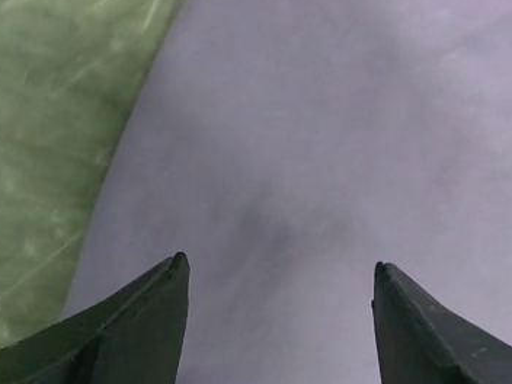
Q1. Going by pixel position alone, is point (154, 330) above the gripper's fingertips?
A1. No.

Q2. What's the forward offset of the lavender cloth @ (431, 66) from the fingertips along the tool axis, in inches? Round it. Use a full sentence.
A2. Along the gripper's pointing direction, the lavender cloth @ (431, 66) lies ahead of the fingertips by 4 in.

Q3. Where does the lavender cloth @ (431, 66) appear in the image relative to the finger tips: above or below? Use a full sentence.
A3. In the image, the lavender cloth @ (431, 66) is above the finger tips.

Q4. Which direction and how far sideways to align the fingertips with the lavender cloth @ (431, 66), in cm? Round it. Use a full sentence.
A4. Measured left/right from the fingertips, the lavender cloth @ (431, 66) sits 5 cm right.

